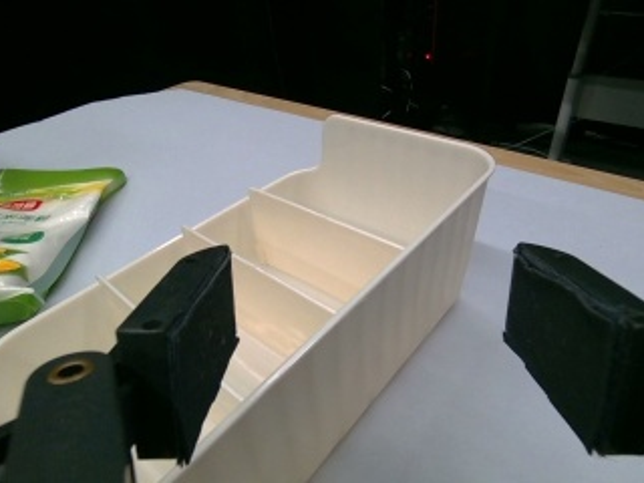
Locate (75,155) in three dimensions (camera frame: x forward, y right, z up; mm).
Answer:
(484, -270, 94)

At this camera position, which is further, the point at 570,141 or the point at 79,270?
the point at 570,141

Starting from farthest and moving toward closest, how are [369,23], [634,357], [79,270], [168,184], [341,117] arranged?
[369,23]
[168,184]
[79,270]
[341,117]
[634,357]

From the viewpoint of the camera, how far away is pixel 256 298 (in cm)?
23.2

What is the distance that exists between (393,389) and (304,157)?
285mm

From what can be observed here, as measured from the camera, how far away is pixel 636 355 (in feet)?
0.209

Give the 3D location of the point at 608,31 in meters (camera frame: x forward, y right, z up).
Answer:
(1.525, 1.027, 0.754)

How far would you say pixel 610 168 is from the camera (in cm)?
169.2

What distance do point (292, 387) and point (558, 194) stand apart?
32.4 centimetres

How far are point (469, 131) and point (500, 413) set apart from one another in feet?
6.072

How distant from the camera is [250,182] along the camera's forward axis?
1.358 ft

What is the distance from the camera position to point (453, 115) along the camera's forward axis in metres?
2.164

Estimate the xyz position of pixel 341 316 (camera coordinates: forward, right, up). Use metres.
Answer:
(0.141, 0.006, -0.024)

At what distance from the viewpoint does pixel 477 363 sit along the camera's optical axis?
9.12 inches

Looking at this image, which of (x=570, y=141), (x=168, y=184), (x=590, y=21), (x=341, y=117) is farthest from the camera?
(x=570, y=141)

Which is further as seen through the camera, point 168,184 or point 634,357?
point 168,184

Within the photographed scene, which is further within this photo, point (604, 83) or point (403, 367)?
point (604, 83)

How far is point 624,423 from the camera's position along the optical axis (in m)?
0.068

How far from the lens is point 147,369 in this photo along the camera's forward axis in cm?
6.7

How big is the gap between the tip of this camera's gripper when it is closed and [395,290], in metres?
0.062

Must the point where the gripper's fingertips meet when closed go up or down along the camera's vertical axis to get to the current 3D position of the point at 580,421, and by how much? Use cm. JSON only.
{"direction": "down", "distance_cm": 2.4}

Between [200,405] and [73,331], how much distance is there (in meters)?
0.176

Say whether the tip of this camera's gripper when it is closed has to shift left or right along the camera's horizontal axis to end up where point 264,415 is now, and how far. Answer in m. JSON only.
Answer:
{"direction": "left", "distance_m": 0.028}

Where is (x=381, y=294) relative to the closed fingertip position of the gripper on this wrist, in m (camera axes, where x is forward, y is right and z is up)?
(0.049, 0.010, -0.013)

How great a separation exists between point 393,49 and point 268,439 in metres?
2.046

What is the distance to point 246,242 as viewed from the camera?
0.292 m

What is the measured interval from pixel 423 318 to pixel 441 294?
0.062 feet
